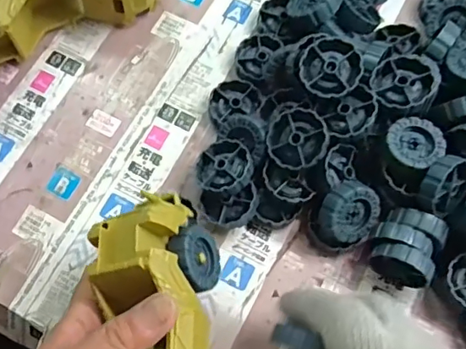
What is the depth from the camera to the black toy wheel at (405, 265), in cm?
34.4
